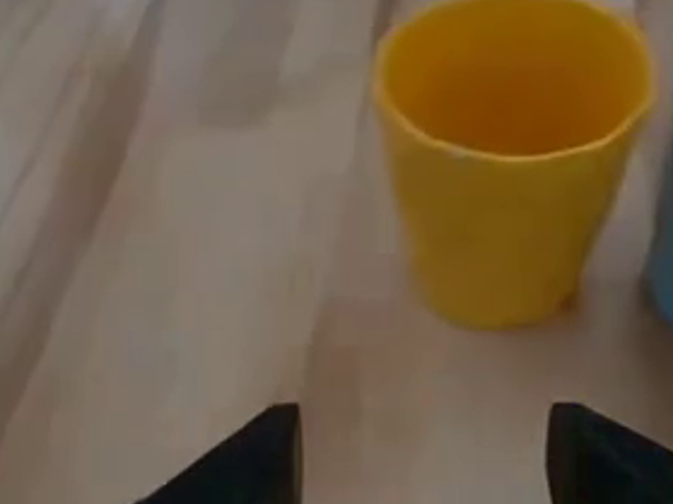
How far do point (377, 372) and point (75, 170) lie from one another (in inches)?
7.47

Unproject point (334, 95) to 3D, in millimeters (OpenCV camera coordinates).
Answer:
(-1, -80, 407)

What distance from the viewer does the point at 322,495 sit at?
265 mm

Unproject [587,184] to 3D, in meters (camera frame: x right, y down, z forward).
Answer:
(0.076, -0.020, 0.235)

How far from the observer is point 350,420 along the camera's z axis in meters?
0.283

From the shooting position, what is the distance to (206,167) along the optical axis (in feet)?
1.247

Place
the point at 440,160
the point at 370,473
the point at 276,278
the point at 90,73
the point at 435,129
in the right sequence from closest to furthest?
1. the point at 440,160
2. the point at 370,473
3. the point at 435,129
4. the point at 276,278
5. the point at 90,73

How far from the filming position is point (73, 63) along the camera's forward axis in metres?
0.446

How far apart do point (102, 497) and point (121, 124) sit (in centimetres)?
20.5

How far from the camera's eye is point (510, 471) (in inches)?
10.40

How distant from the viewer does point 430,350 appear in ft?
0.983

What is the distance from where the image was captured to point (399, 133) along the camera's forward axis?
240 mm

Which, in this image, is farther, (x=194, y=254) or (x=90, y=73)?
(x=90, y=73)

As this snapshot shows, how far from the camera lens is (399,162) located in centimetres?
25.1

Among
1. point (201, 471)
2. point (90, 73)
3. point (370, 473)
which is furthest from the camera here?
point (90, 73)

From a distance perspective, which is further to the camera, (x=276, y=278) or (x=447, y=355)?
(x=276, y=278)

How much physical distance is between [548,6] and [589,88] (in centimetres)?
3.2

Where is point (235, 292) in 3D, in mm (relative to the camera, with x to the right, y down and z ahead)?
(-42, 17, 328)

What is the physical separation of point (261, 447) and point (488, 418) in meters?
0.204

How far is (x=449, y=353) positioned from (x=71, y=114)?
24.3cm

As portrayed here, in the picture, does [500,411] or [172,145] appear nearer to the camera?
[500,411]

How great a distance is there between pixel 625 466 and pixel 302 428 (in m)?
0.211

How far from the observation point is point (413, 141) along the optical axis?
0.236 metres
